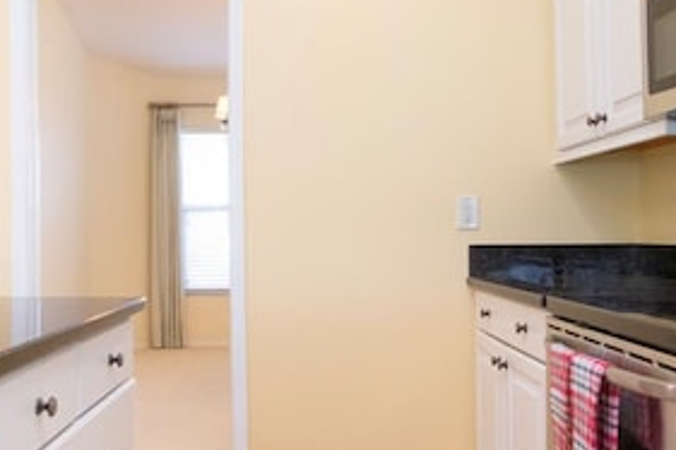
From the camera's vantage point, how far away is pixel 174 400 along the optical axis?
4.59 m

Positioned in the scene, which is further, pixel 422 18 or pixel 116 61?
pixel 116 61

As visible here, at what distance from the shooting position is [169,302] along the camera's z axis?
21.7ft

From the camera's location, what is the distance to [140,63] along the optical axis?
6.33 m

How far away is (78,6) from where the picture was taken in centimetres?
472

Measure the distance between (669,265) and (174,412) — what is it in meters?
2.95

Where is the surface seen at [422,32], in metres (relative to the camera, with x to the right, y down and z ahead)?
(0.33, -0.75, 2.74)

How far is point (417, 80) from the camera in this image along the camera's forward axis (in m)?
2.75

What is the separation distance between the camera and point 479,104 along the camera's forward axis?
274cm

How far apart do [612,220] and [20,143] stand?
2.30 m

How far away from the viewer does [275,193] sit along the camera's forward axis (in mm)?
2761

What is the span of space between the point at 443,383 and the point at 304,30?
1.46 meters

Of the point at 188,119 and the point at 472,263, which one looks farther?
the point at 188,119

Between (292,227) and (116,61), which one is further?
(116,61)

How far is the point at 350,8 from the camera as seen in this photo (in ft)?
9.02

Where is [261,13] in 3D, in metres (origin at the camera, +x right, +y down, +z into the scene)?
(-0.29, -0.81, 2.76)

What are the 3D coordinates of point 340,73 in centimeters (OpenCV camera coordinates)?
(2, -59, 276)

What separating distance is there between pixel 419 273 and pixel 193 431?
5.81ft

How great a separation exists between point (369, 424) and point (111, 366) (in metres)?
1.31

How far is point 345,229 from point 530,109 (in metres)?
0.86

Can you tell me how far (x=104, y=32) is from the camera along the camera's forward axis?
17.4ft
